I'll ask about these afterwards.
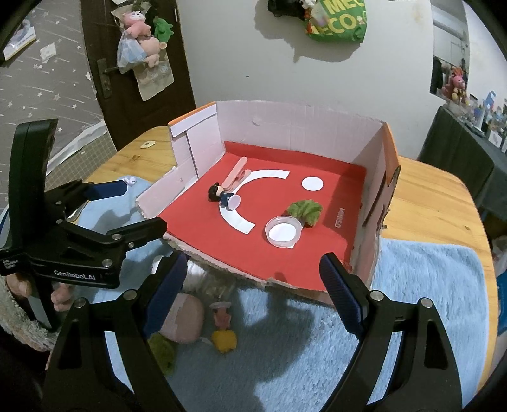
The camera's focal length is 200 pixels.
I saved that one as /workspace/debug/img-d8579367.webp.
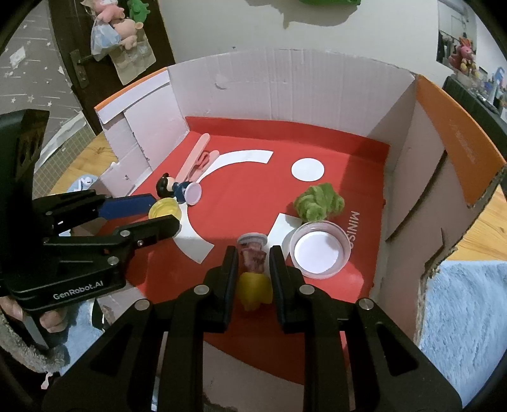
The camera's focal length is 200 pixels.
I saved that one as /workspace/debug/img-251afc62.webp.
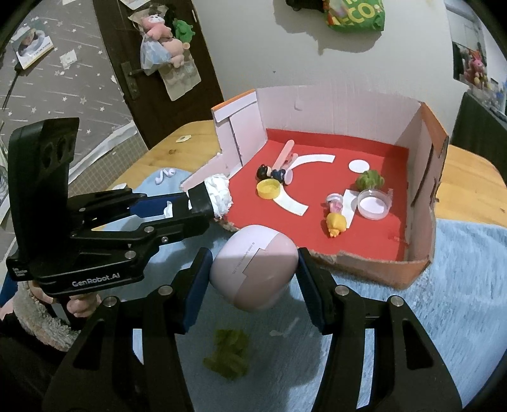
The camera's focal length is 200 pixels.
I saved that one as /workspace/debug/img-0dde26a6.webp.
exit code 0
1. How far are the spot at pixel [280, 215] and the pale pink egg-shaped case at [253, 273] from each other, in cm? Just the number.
13.2
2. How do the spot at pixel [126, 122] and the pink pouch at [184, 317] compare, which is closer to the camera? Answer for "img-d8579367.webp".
pink pouch at [184, 317]
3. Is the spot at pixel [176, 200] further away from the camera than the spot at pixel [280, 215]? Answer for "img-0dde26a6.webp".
no
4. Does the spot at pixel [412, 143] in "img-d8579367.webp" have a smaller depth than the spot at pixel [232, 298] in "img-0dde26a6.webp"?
no
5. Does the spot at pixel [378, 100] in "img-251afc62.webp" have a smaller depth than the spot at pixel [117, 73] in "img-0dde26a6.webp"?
yes
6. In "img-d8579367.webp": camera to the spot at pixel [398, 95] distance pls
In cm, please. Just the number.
79.1
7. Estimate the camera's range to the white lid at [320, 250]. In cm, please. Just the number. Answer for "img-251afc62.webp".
12.7
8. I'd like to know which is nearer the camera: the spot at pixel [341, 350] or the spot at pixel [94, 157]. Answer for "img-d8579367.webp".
spot at pixel [341, 350]
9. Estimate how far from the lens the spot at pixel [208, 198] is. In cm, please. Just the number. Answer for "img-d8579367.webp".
28.6
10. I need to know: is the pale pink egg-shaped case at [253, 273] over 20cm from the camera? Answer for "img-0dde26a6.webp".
no
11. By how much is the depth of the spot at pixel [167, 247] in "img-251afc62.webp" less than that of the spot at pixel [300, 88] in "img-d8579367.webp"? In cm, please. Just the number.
92.7
